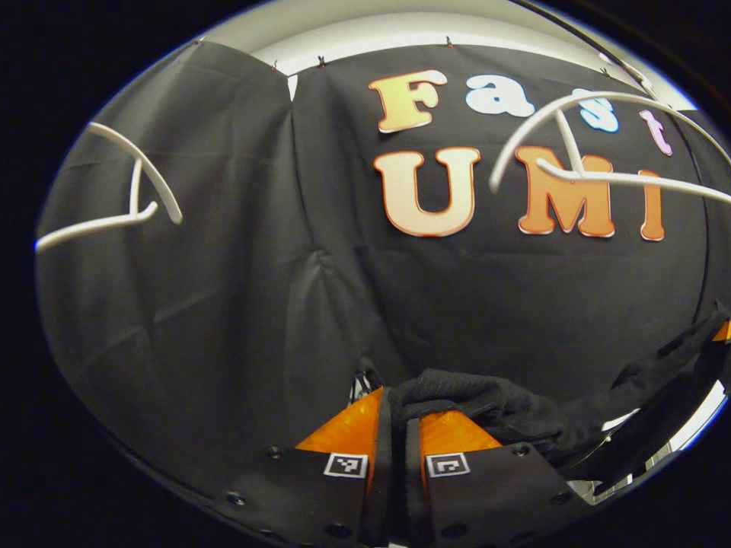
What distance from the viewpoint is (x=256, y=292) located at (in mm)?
623

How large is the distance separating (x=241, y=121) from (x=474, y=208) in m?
0.796

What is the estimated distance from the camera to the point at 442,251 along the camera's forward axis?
724 millimetres

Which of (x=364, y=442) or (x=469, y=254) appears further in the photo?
(x=469, y=254)

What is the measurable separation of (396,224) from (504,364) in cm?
72.6

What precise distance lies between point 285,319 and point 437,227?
0.555 meters

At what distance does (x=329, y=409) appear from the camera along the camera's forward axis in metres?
0.775

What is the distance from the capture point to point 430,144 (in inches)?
25.02

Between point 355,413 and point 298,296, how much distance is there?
68.0 cm

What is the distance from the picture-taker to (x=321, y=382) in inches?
30.42

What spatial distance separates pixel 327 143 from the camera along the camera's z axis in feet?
2.428

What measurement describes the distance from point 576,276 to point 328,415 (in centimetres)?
103.8

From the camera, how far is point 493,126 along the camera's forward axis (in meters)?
0.551

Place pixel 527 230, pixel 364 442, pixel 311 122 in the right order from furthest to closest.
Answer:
pixel 311 122 > pixel 527 230 > pixel 364 442

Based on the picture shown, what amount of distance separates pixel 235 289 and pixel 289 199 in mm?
372

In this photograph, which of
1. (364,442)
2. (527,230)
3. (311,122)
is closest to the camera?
(364,442)

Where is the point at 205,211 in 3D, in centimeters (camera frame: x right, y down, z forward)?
(-39.6, -17.1, 48.2)

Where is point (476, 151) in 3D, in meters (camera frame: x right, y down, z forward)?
(0.319, -0.428, 0.593)

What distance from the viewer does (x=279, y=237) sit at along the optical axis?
0.702 m

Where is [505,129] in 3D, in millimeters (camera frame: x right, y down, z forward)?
(416, -523, 540)

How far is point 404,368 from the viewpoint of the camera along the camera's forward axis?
36.48 inches

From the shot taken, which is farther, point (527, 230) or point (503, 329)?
point (503, 329)

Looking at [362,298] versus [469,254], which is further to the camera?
[362,298]
